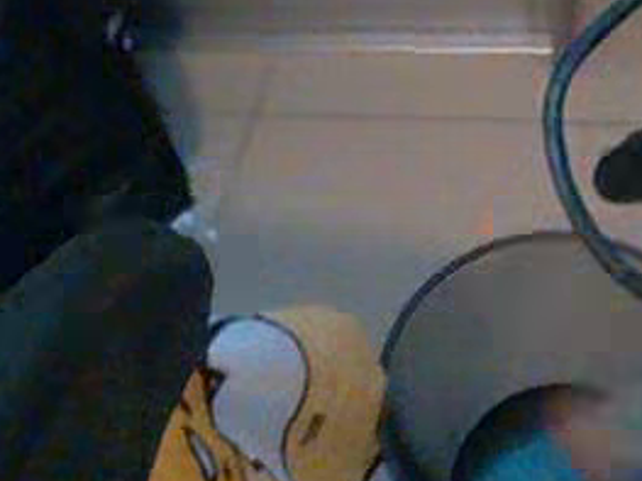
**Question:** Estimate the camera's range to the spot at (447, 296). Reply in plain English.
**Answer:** Approximately 0.742 metres.

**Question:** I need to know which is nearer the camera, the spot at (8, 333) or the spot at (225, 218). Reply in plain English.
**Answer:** Should be the spot at (8, 333).

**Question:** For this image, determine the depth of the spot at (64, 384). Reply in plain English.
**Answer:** Roughly 0.075 metres from the viewpoint.

